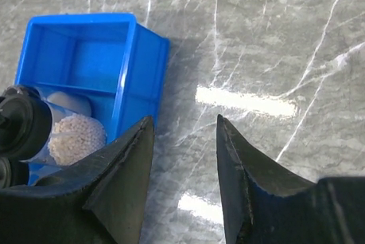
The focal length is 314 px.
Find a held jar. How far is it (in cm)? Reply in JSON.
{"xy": [62, 133], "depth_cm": 31.6}
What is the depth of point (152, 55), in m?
0.392
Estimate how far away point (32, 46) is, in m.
0.446
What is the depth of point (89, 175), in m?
0.079
